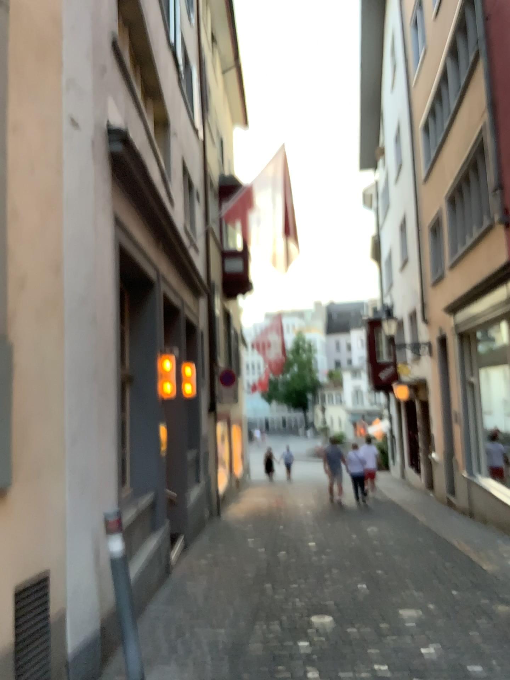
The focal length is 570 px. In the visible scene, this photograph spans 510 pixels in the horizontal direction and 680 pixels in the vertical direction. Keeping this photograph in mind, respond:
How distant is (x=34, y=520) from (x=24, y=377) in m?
0.76

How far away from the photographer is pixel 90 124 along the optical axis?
12.9 ft

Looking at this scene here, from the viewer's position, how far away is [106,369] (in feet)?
13.9

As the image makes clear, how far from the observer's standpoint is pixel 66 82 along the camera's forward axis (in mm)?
3531

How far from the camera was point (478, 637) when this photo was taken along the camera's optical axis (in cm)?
382

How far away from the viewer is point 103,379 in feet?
13.7

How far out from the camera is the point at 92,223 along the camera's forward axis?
3984mm

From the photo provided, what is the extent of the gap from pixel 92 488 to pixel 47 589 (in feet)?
2.52

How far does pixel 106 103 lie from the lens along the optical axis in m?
4.38

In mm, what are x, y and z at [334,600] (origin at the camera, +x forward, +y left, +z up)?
(4559, -643, -2129)

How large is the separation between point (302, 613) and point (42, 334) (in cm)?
290

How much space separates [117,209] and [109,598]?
295 centimetres

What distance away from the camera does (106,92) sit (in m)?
4.38

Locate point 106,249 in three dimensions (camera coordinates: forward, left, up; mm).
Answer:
(4336, 1117, 627)

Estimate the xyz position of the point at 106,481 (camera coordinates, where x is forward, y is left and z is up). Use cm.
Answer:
(409, 105, -106)

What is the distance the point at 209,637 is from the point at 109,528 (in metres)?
1.25

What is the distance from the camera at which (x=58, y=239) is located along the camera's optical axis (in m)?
3.34
